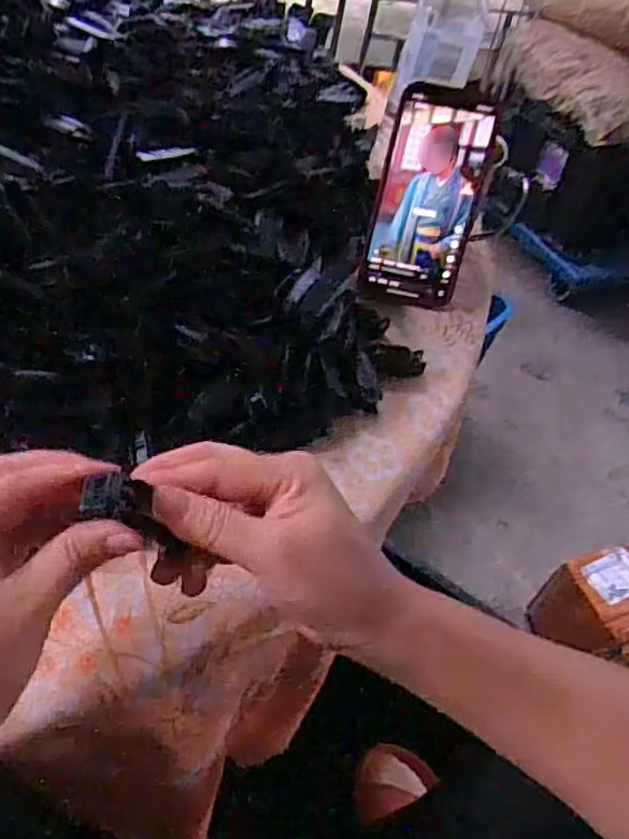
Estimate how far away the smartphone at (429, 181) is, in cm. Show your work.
Edge pixels: (453, 88), (408, 301)
Physical span across the view ≈ 16.9 cm
Apparent span = sqrt((453 - 408)^2 + (301 - 88)^2) = 218 px
Focal length ≈ 650 px
Depth = focal length * physical span / apparent span = 650 * 16.9 / 218 = 50.4 cm
